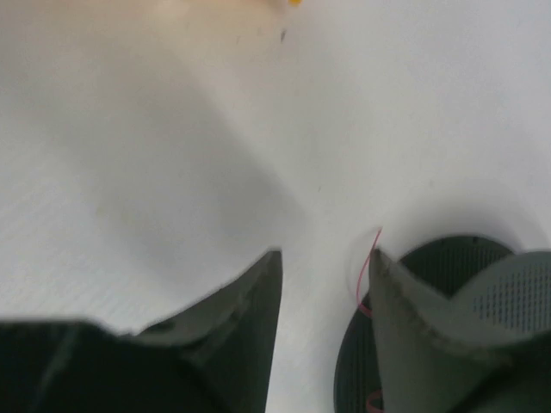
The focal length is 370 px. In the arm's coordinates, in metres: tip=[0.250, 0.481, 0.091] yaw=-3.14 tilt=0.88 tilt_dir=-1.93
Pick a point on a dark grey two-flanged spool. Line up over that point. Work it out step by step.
Dark grey two-flanged spool: pixel (531, 292)
Spot straight below the gripper: (274, 227)
Offset right in the picture: about 0.129 m
Offset up in the picture: about -0.036 m
Picture right, in the arm's axes = (cos(yaw), sin(yaw)) = (cos(-3.14), sin(-3.14)) = (-1.000, -0.002)
Picture up, in the arm's axes = (-sin(yaw), cos(yaw)) = (0.002, -1.000)
Move = offset right * picture right + offset up * picture up = 0.129 * (-1.000, -0.002) + (-0.036) * (0.002, -1.000) = (-0.129, 0.036) m
New position = tip + move = (0.250, 0.481) + (-0.129, 0.036) = (0.121, 0.517) m
Length of the move = sqrt((-0.129)^2 + 0.036^2) = 0.134 m
Lined up to begin with (within 0.02 m)? 0.134 >= 0.02, so no
